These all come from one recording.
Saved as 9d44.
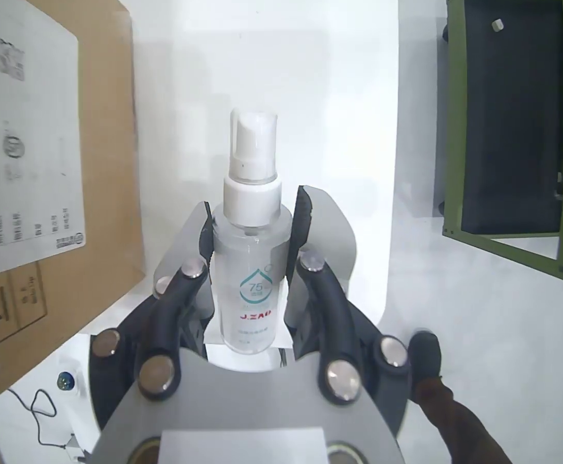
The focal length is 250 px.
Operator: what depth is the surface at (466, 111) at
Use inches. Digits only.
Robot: 26.5
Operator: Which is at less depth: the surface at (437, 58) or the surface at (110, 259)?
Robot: surface at (110, 259)
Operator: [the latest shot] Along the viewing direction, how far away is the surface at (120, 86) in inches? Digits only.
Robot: 6.6
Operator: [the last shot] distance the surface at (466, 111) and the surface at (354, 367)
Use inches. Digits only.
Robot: 34.4
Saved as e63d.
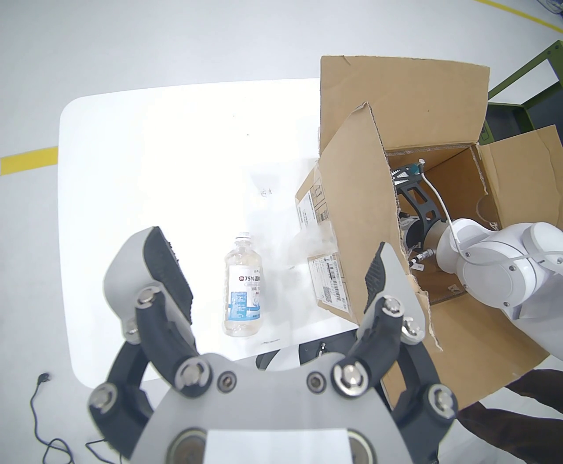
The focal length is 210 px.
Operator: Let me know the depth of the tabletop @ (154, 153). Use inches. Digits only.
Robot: 16.9
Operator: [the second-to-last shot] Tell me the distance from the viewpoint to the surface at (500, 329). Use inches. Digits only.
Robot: 37.9
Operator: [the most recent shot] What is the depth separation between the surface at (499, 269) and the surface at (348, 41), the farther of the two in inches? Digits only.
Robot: 46.1
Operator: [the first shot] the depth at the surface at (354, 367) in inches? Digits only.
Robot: 2.5
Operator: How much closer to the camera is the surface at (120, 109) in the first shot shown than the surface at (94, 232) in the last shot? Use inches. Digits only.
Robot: 8.6
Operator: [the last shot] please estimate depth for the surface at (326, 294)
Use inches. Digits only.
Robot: 14.2
